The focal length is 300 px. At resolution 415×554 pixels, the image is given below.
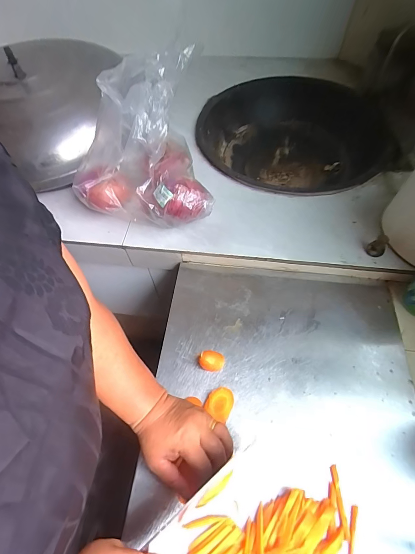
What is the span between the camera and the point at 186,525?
36.0cm

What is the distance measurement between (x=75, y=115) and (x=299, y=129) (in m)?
0.593

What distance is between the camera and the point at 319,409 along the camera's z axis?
0.432m

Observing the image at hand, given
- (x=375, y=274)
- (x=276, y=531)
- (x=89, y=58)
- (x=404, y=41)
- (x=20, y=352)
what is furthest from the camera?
(x=89, y=58)

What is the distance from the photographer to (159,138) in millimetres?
538

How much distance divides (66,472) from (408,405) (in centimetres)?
45.5

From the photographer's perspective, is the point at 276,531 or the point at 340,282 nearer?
the point at 276,531

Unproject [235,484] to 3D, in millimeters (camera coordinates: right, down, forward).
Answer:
(35, 265, 382)

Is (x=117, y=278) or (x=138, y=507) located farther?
(x=117, y=278)

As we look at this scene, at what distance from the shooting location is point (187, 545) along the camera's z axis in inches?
13.75

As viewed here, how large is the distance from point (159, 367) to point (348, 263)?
1.204ft

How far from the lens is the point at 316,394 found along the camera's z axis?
17.41 inches

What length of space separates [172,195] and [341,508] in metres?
0.500

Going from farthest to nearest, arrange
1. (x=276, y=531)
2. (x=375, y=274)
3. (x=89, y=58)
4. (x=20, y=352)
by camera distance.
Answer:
(x=89, y=58)
(x=375, y=274)
(x=276, y=531)
(x=20, y=352)

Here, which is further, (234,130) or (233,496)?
(234,130)

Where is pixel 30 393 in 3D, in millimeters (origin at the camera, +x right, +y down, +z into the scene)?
(-94, 61, 158)

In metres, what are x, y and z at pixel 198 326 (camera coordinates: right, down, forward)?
(-0.015, 0.085, 0.514)

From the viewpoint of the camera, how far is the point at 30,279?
0.577ft

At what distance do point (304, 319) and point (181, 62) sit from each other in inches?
18.88

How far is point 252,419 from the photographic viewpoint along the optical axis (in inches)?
16.83

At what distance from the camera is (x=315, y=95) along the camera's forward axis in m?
0.773

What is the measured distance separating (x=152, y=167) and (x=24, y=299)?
1.281 ft

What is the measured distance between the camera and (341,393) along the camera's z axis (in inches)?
17.37
